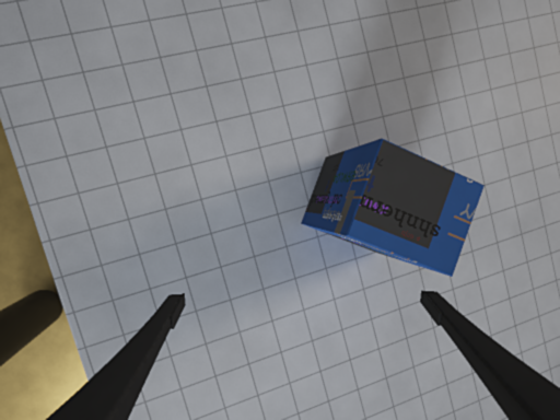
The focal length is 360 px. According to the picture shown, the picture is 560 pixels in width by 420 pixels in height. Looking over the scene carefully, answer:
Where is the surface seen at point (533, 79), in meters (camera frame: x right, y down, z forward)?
(0.237, -0.123, 0.340)

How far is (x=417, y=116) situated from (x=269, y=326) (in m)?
0.220

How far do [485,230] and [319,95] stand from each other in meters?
0.196

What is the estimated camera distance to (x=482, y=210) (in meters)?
0.334

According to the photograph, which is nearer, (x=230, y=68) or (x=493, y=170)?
(x=230, y=68)

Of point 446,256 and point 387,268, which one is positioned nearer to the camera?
point 446,256

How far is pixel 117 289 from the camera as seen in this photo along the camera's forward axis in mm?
272

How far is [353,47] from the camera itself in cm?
30.3

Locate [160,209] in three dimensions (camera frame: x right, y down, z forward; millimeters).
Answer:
(-91, 0, 276)

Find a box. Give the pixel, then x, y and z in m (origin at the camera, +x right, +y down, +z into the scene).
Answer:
(395, 205), at (0.066, -0.003, 0.207)

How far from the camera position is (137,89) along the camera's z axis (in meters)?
0.270

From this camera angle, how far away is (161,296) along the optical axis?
27.8 cm

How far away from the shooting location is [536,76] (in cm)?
34.1

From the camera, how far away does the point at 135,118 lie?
270 millimetres

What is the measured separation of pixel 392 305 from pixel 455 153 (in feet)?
0.483

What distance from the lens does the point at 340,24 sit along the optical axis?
0.986 ft

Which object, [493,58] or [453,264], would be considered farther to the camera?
[493,58]

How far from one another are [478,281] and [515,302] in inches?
1.83
